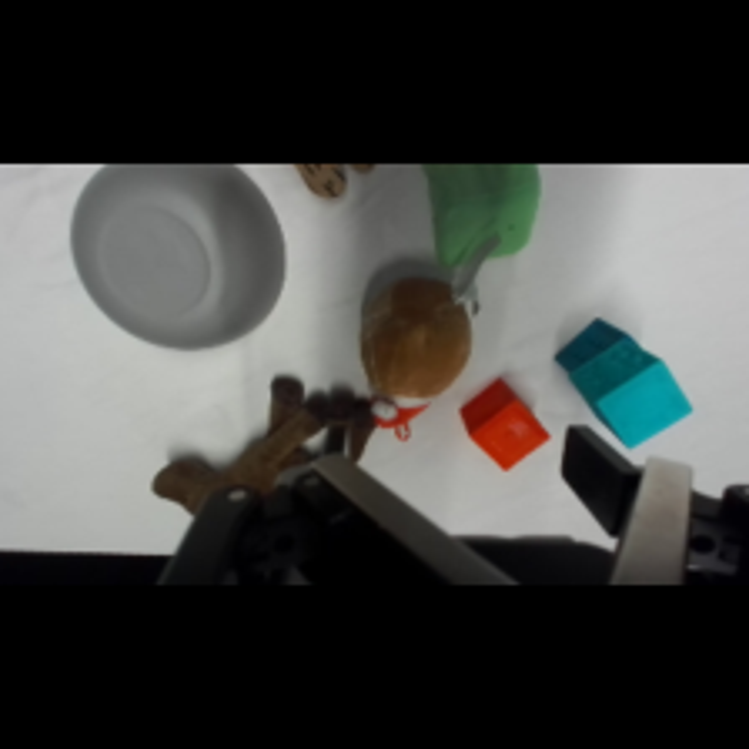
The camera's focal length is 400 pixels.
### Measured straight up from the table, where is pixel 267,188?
0.0 centimeters

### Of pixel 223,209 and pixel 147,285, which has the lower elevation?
Pixel 223,209

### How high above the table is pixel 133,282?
6.4 centimeters

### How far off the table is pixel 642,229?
0.0 centimeters

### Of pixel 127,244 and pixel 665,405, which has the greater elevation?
Pixel 665,405

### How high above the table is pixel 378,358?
7.0 centimeters

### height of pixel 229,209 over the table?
3.8 centimeters

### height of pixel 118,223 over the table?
6.2 centimeters

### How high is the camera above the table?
38.1 centimeters

